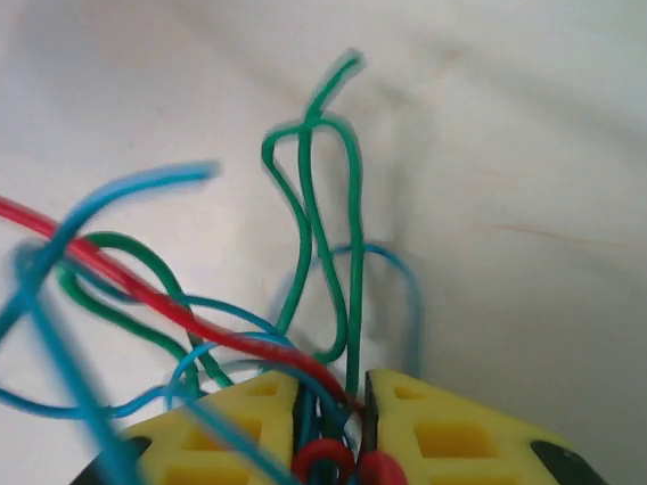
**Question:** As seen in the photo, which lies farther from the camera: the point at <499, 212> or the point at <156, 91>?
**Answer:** the point at <156, 91>

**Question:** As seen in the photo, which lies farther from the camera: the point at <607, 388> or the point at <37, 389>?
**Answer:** the point at <37, 389>

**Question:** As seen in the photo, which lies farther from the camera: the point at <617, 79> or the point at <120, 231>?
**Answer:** the point at <120, 231>

